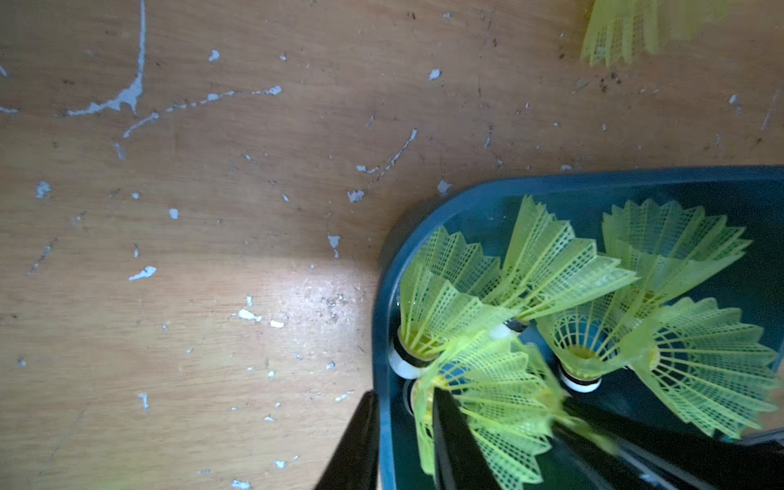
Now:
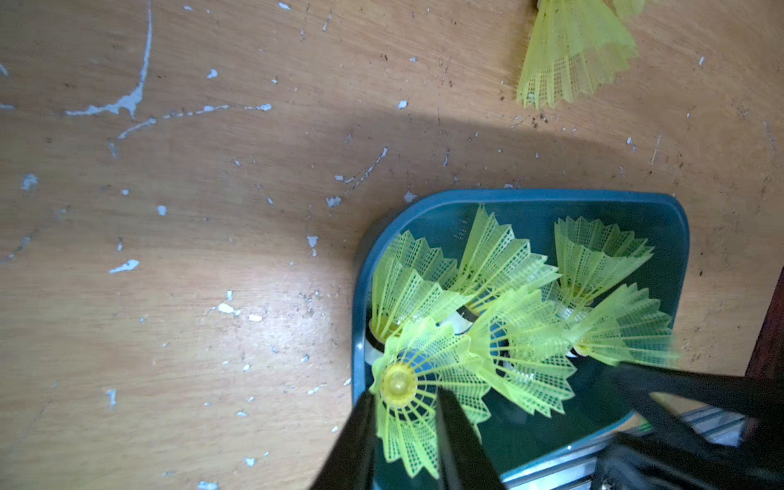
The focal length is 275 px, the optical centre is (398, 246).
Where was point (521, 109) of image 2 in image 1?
[586, 68]
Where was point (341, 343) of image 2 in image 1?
[368, 350]
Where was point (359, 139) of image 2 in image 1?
[383, 120]
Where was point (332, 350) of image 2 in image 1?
[359, 357]
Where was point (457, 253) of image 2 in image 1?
[500, 247]
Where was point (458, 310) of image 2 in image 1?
[503, 322]
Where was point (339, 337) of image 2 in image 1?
[365, 344]
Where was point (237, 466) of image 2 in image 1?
[267, 467]
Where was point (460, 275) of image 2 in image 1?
[504, 276]
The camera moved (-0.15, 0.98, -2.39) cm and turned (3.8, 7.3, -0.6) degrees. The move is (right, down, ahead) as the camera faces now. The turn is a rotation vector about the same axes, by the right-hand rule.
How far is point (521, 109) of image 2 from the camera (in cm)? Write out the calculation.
Same point in image 1: (586, 68)
Lens distortion: small, but non-square pixels can throw off triangulation
Depth ~ 20.4 cm
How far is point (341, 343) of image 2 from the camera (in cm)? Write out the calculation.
Same point in image 1: (368, 350)
Lens distortion: small
Corrected for the turn = (368, 350) rotated by (-3.8, -7.3, 0.6) degrees = (329, 374)
Disparity in y = 374 - 343 = 31 px
Pixels from centre = 374 - 246 = 128 px
Depth = (focal length * move down - pixels from centre * move ahead) / disparity = (275 * 0.98 - 128 * (-2.39)) / 31 = (269.5 - (-305.92)) / 31 = 575.42 / 31 = 18.6 cm
